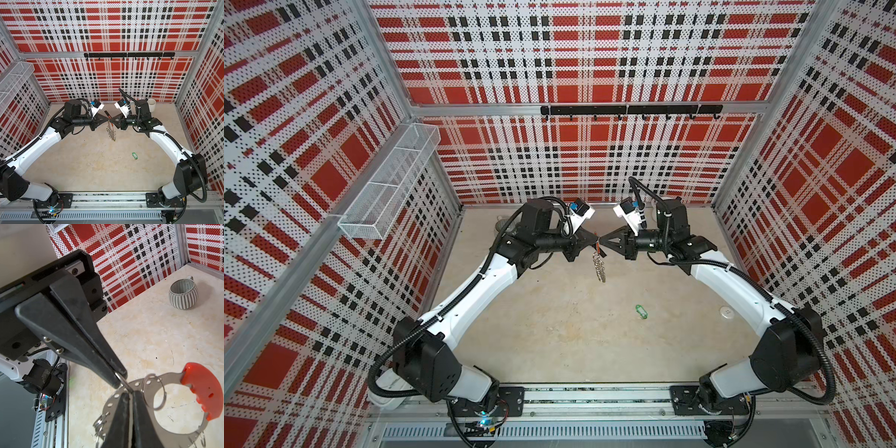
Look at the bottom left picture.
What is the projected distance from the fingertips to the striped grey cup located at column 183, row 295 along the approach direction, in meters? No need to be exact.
0.40 meters or so.
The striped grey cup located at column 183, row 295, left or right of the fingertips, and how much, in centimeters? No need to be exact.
About 18 centimeters right.
